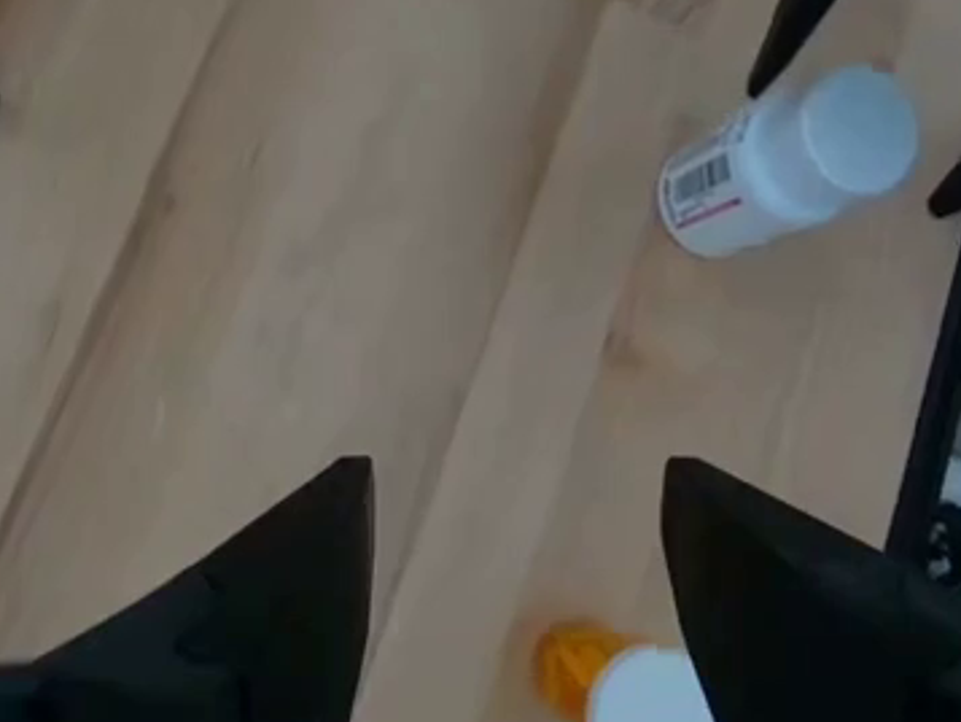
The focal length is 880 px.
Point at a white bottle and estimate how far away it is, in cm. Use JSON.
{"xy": [814, 152], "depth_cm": 27.6}
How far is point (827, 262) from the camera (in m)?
0.38
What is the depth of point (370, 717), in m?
0.32
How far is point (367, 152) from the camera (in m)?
0.34
